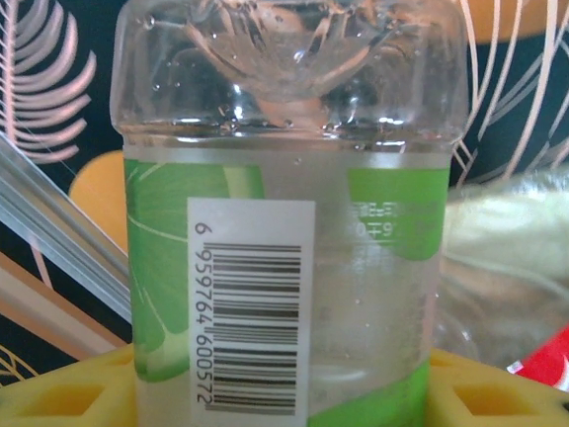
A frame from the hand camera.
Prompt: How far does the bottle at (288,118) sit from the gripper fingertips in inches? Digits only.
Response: 2.4

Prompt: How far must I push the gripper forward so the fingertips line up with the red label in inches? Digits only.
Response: 0.4

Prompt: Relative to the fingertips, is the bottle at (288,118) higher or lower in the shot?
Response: higher

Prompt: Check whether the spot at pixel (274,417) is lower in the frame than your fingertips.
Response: yes

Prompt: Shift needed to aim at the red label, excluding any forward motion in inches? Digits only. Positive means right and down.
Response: 3.1, 0.5

